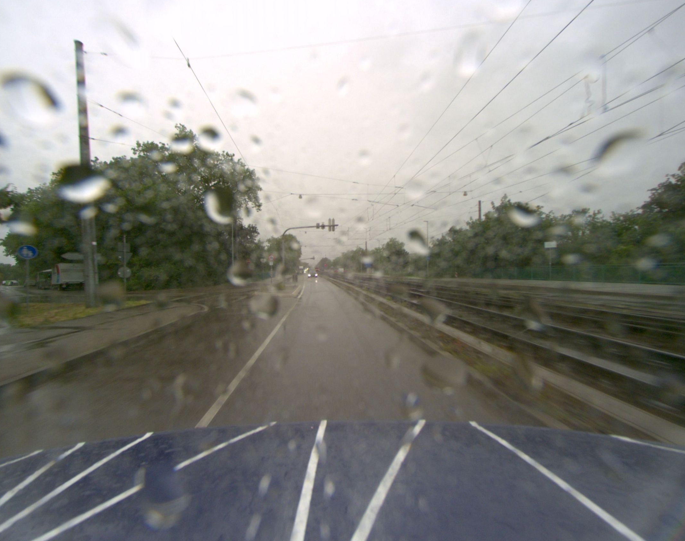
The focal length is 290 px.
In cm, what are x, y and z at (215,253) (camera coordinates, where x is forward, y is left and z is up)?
(3253, 1478, 192)

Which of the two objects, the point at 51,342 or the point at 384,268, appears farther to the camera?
the point at 384,268

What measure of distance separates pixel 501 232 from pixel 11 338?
38132mm

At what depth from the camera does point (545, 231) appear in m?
35.5

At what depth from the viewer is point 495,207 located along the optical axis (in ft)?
133

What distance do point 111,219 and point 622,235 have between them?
180ft

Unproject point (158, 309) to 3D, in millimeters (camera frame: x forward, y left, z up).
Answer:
(13172, 8746, -1819)

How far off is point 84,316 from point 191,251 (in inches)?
844

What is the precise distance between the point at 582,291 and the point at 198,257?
3267cm

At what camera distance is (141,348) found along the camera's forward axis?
6.50 meters

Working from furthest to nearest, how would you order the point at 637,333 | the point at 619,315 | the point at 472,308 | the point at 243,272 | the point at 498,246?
the point at 243,272, the point at 498,246, the point at 472,308, the point at 619,315, the point at 637,333

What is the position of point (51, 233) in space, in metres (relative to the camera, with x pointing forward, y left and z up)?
(38.28, 41.07, 5.20)

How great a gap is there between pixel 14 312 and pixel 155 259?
1952 centimetres

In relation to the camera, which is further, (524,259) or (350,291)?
(524,259)

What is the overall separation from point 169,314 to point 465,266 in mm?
42603

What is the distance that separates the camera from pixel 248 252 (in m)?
39.8

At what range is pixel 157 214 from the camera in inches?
1180

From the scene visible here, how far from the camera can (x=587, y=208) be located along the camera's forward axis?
56458mm

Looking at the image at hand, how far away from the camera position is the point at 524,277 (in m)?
35.1

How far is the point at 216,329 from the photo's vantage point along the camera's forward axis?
8.38 meters

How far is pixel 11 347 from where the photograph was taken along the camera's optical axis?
614 centimetres

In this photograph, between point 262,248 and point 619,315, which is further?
point 262,248

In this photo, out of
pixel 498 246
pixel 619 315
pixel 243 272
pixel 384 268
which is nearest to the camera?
pixel 619 315
